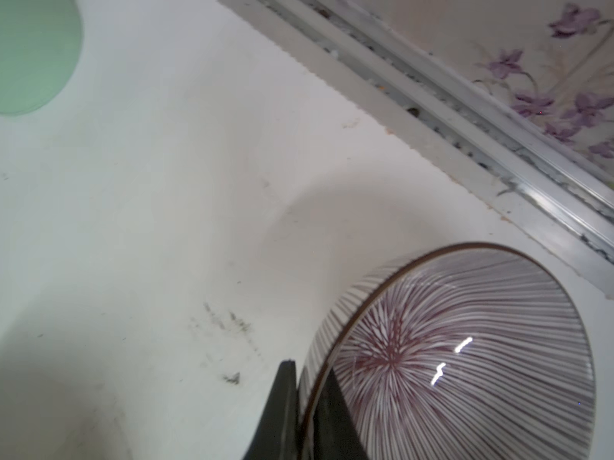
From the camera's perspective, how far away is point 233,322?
0.16 metres

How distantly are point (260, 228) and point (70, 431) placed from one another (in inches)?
6.73

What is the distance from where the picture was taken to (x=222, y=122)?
0.568ft

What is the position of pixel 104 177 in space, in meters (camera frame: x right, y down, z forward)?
(-0.143, -0.035, 0.178)

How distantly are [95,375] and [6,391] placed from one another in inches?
2.62

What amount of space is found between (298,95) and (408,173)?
0.278 ft

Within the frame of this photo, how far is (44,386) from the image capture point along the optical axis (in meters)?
0.17

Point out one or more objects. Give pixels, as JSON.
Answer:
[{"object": "aluminium rail", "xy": [487, 131]}]

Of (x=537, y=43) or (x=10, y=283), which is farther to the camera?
(x=10, y=283)

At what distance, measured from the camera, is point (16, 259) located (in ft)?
0.58

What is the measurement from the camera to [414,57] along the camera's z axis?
0.21m

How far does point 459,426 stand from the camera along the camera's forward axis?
12.5cm

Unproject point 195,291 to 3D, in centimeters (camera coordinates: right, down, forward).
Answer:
(-7.1, 3.7, 16.2)

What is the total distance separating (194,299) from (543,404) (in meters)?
0.19

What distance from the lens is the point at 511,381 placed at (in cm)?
12.5

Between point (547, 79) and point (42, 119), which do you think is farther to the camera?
point (42, 119)

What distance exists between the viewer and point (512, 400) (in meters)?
0.12

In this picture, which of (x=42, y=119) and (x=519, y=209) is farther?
(x=42, y=119)
